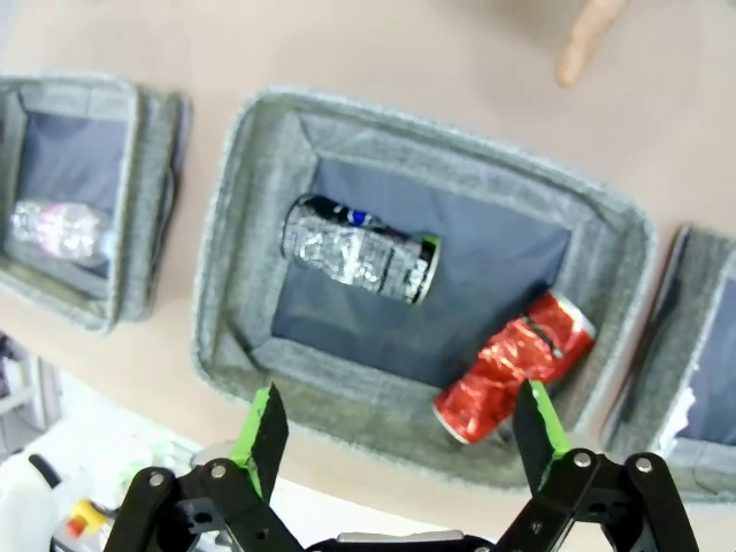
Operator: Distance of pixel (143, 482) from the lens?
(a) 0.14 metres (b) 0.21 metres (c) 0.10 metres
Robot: (c) 0.10 metres
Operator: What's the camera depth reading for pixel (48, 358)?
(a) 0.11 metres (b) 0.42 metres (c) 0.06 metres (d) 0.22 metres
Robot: (b) 0.42 metres
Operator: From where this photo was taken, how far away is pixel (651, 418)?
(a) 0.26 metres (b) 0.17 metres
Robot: (a) 0.26 metres
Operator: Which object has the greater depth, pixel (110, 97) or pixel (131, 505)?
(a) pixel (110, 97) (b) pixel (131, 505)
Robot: (a) pixel (110, 97)
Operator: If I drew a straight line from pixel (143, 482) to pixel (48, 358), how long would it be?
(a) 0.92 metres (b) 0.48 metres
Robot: (b) 0.48 metres
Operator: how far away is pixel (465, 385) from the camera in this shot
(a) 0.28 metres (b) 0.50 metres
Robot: (a) 0.28 metres
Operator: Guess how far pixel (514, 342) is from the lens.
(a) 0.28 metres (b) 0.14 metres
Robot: (a) 0.28 metres
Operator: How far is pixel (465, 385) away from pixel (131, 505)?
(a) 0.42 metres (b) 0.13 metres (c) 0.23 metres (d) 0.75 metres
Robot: (c) 0.23 metres
